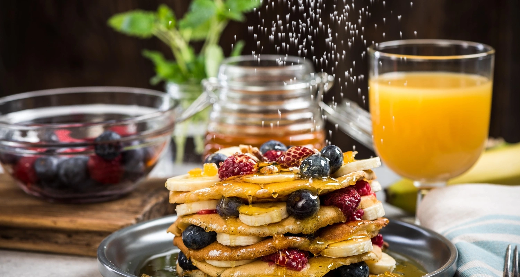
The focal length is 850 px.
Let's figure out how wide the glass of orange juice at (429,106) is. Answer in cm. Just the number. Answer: 7.6
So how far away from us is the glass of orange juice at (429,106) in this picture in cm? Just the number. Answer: 53.1
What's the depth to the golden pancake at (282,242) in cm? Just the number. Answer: 40.7
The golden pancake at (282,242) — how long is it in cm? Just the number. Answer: 10.1
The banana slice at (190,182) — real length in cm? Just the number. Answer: 2.8
